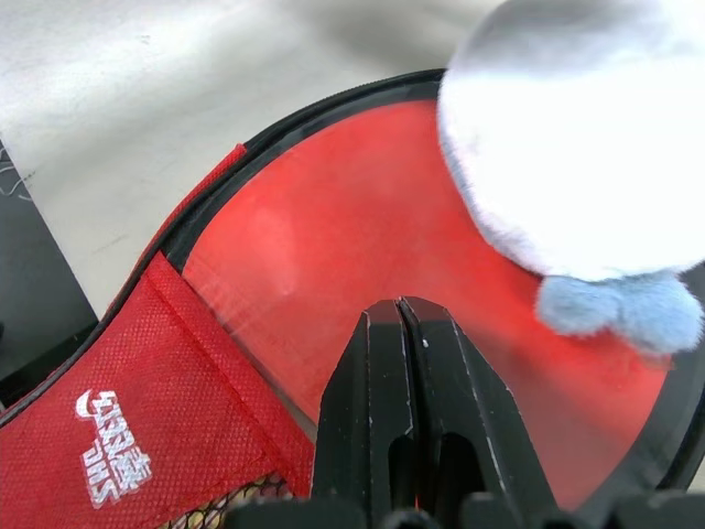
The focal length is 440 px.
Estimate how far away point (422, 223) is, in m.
0.127
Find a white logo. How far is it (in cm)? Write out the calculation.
Position in the image: (116, 465)
Opposite edges: (103, 392), (122, 495)
Size in pixels = sqrt((122 - 103)^2 + (495 - 392)^2) = 105 px
Actual size: about 2.7 cm
Distance = focal length * actual size / size in pixels = 440 * 2.7 / 105 = 11.3 cm
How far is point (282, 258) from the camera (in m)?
0.127
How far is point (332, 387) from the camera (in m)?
0.071
